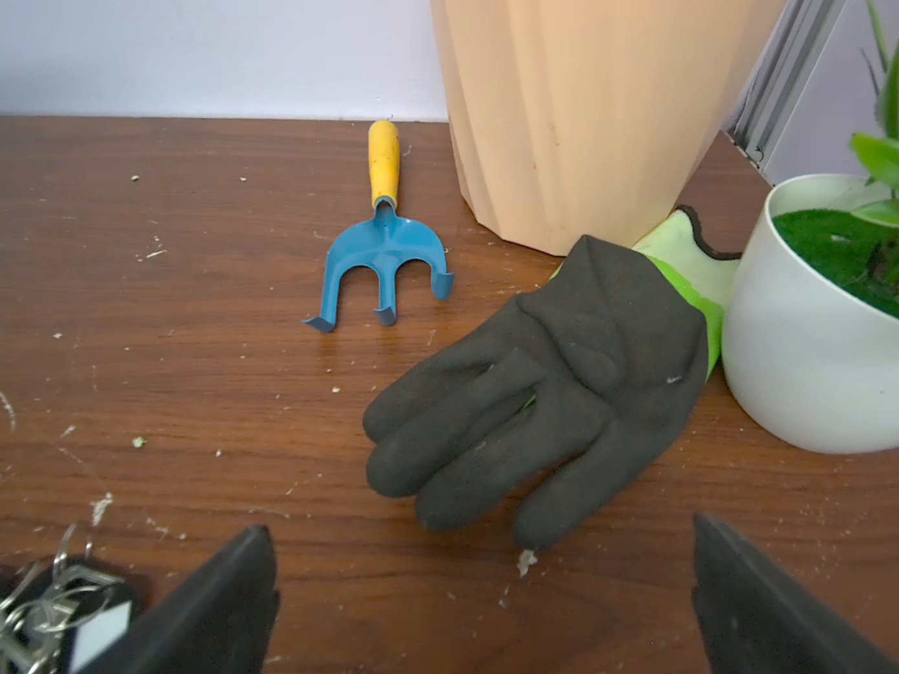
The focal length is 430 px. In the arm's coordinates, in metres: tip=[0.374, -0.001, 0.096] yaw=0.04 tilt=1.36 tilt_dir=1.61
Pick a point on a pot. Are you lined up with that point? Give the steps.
Pot: pixel (843, 378)
Spot straight below the gripper: (456, 661)
Gap right in the picture ~ 0.143 m
Gap up in the picture ~ 0.067 m
Picture right, in the arm's axes = (cos(yaw), sin(yaw)) = (cos(0.04), sin(0.04)) = (0.999, 0.040)
Picture up, in the arm's axes = (-sin(yaw), cos(yaw)) = (-0.040, 0.999)
Move = gap right * picture right + gap up * picture up = 0.143 * (0.999, 0.040) + 0.067 * (-0.040, 0.999) = (0.140, 0.073) m
Target = tip + move = (0.374, -0.001) + (0.140, 0.073) = (0.514, 0.072) m
Distance to move = sqrt(0.140**2 + 0.073**2) = 0.158 m
Lined up (within 0.02 m)? 0.158 >= 0.02, so no
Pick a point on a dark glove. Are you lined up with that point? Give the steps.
Dark glove: pixel (567, 386)
Spot straight below the gripper: (456, 661)
Gap right in the picture ~ 0.050 m
Gap up in the picture ~ 0.089 m
Picture right, in the arm's axes = (cos(yaw), sin(yaw)) = (cos(0.04), sin(0.04)) = (0.999, 0.040)
Picture up, in the arm's axes = (-sin(yaw), cos(yaw)) = (-0.040, 0.999)
Move = gap right * picture right + gap up * picture up = 0.050 * (0.999, 0.040) + 0.089 * (-0.040, 0.999) = (0.046, 0.091) m
Target = tip + move = (0.374, -0.001) + (0.046, 0.091) = (0.420, 0.090) m
Distance to move = sqrt(0.046**2 + 0.091**2) = 0.102 m
Lined up (within 0.02 m)? 0.102 >= 0.02, so no
